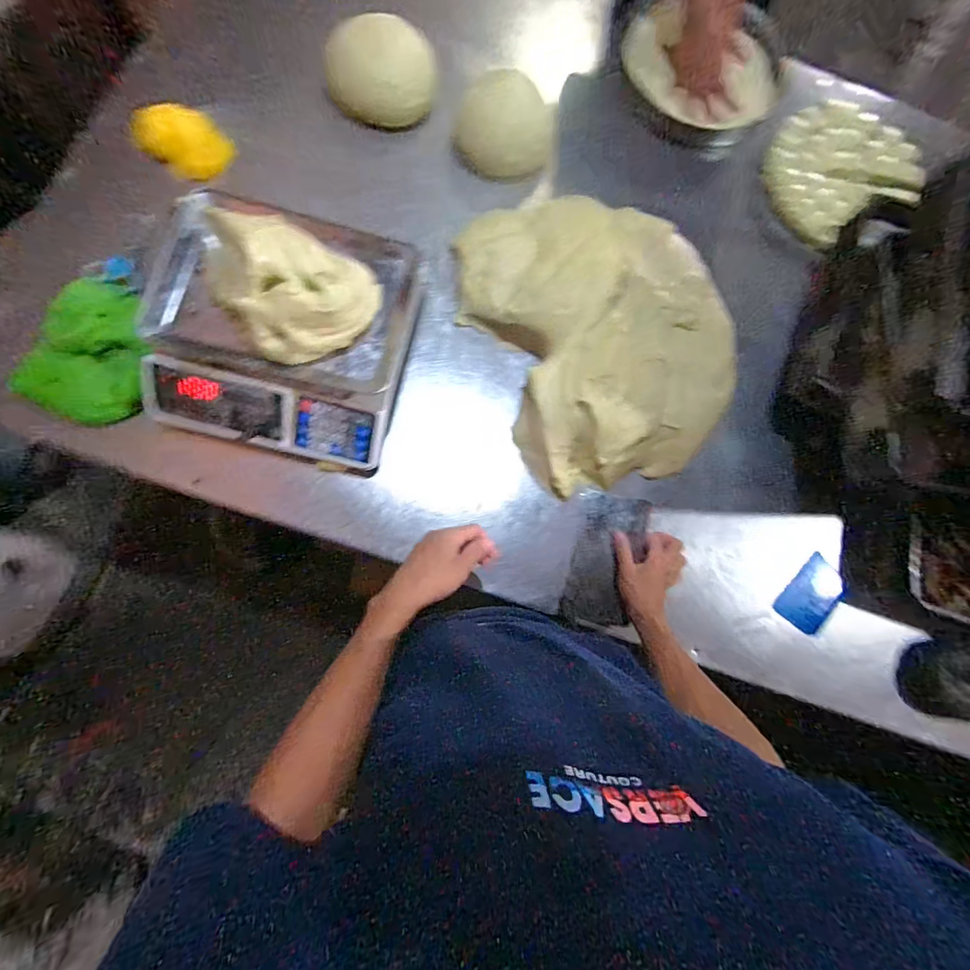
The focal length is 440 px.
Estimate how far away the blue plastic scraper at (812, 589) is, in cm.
73.8
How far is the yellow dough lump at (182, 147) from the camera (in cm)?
74.5
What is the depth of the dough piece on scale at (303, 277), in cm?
58.1
